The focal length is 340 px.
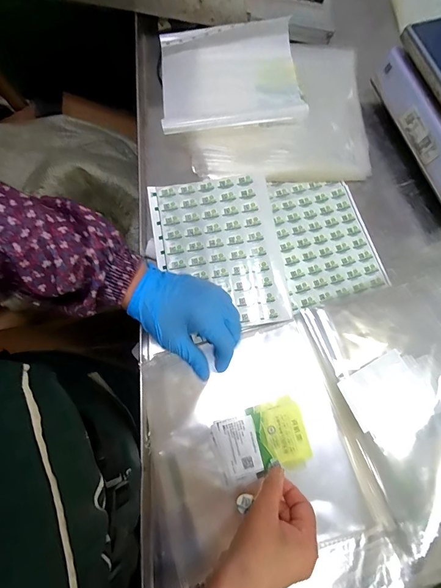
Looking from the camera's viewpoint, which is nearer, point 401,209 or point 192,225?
point 192,225

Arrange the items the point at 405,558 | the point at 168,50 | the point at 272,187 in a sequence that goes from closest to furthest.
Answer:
the point at 405,558, the point at 272,187, the point at 168,50

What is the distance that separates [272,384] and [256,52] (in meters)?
0.523

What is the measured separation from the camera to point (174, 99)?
543 mm

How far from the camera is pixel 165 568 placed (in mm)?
371

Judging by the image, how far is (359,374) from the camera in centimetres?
42.4

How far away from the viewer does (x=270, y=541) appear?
307 mm

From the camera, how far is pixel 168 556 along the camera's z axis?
37.5cm

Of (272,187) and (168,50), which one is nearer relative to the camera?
(272,187)

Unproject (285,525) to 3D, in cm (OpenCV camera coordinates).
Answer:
(6.1, 21.9, 32.1)

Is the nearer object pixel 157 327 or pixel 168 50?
pixel 157 327

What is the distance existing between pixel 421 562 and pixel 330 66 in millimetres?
721

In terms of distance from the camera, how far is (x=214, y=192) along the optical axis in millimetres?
475

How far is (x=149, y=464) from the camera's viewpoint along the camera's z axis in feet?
1.289

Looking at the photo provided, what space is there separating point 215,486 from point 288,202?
395 mm

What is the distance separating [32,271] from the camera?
1.007ft

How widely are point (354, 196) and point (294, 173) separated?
100mm

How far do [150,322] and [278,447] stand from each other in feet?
0.718

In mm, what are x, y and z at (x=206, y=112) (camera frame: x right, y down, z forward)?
(-21, -264, 494)

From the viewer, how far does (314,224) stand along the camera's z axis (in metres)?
0.504

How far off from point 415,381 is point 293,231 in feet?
0.825

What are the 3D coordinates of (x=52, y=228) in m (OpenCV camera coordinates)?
(-0.154, -0.059, 0.311)

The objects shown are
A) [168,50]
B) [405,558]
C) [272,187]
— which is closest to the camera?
[405,558]
